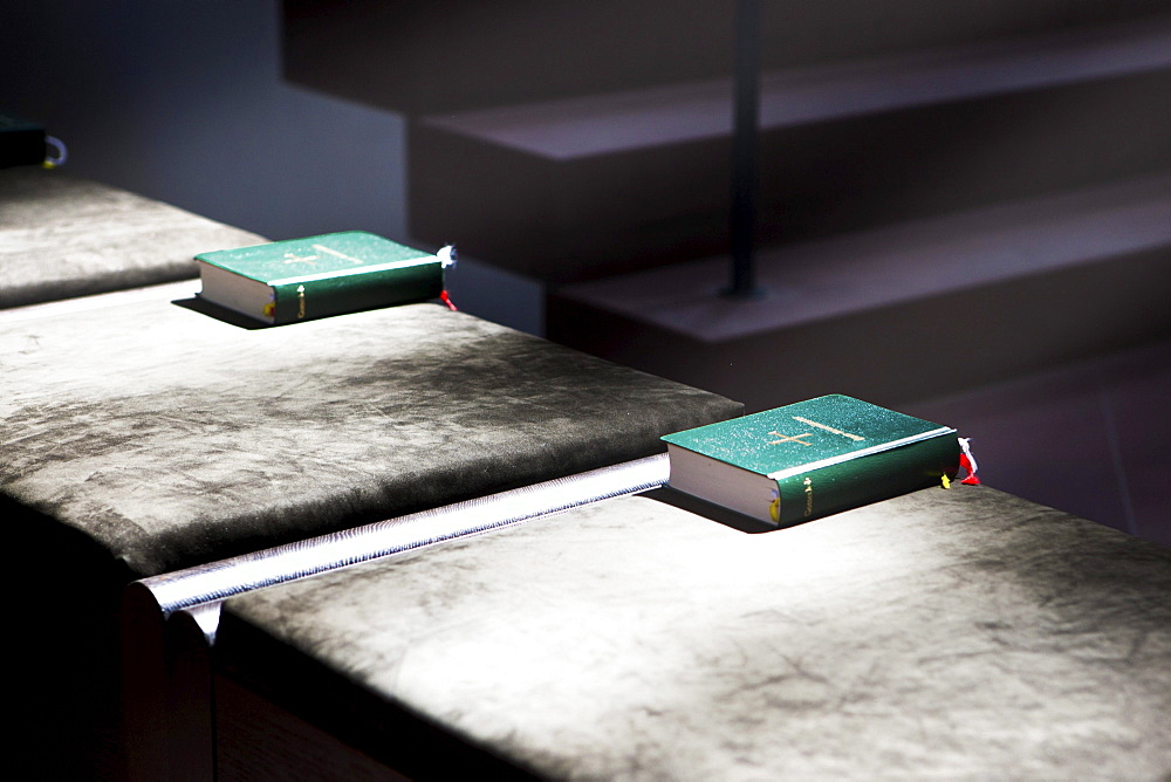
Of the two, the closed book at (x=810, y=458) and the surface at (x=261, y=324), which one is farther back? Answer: The surface at (x=261, y=324).
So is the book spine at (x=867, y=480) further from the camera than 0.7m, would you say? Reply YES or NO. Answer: YES.
